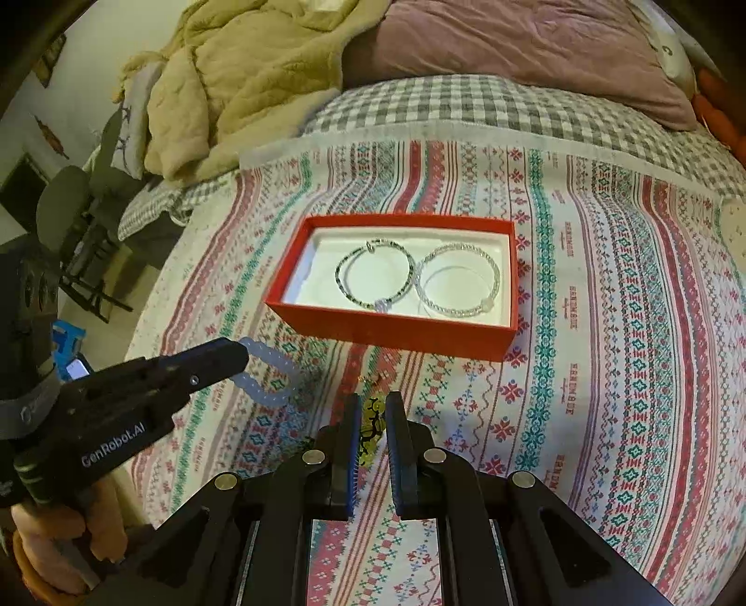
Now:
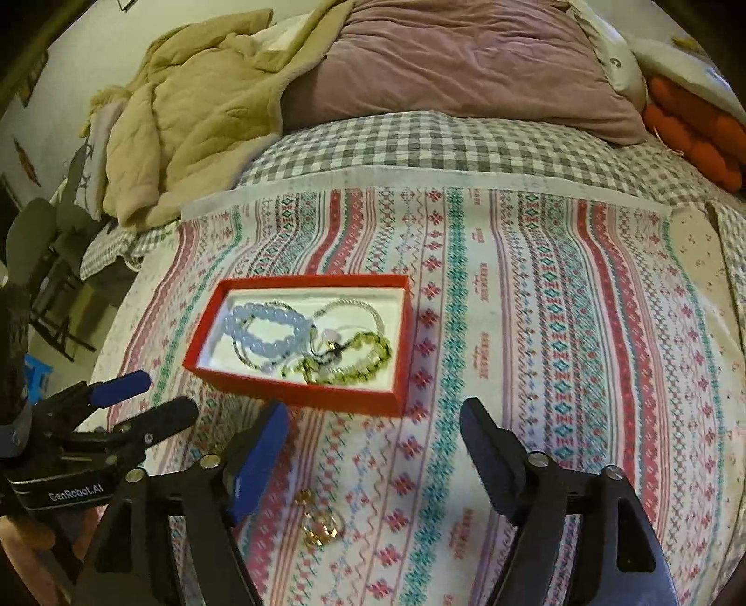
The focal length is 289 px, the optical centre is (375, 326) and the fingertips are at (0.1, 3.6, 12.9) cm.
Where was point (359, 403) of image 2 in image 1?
[465, 343]
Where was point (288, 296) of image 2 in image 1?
[385, 235]
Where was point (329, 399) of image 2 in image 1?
[440, 337]
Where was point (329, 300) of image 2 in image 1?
[431, 241]
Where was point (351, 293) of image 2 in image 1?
[453, 235]
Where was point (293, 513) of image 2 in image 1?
[383, 462]
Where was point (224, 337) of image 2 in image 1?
[311, 275]
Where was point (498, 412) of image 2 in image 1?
[587, 361]
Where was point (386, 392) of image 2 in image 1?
[502, 327]
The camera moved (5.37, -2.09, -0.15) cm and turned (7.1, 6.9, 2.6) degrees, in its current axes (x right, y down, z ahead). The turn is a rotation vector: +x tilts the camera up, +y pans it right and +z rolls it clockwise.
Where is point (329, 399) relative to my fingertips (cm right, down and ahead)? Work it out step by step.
In image 1: (440, 337)
Lens distortion: small
Corrected for the turn = (440, 337) rotated by (-7.1, -6.9, -2.6) degrees = (406, 371)
Shift in x = 406 - 329 = 77 px
Pixels from centre = 406 - 375 = 31 px
Depth = (focal length * move right - pixels from centre * move ahead) / shift = (289 * 5.37 - 31 * (-0.15)) / 77 = (1551.93 - (-4.65)) / 77 = 1556.58 / 77 = 20.2 cm
Right of the camera ≈ -3.3 cm
Down from the camera ≈ 5.2 cm
Offset = (right, down, depth) - fingertips = (-3.3, 5.2, 20.2) - (0.1, 3.6, 12.9) = (-3.4, 1.6, 7.3) cm
Would the fingertips close on that exact spot? no
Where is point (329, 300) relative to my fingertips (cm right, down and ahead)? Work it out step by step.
In image 1: (431, 241)
Lens distortion: small
Corrected for the turn = (431, 241) rotated by (-7.1, -6.9, -2.6) degrees = (392, 278)
Shift in x = 392 - 329 = 63 px
Pixels from centre = 392 - 375 = 17 px
Depth = (focal length * move right - pixels from centre * move ahead) / shift = (289 * 5.37 - 17 * (-0.15)) / 63 = (1551.93 - (-2.55)) / 63 = 1554.48 / 63 = 24.7 cm
Right of the camera = (x - centre x) * depth / focal length = (329 - 375) * 24.7 / 289 = -3.9 cm
Down from the camera = (y - centre y) * depth / focal length = (300 - 326) * 24.7 / 289 = -2.2 cm
Offset = (right, down, depth) - fingertips = (-3.9, -2.2, 24.7) - (0.1, 3.6, 12.9) = (-4.0, -5.8, 11.8) cm
Would the fingertips close on that exact spot? no
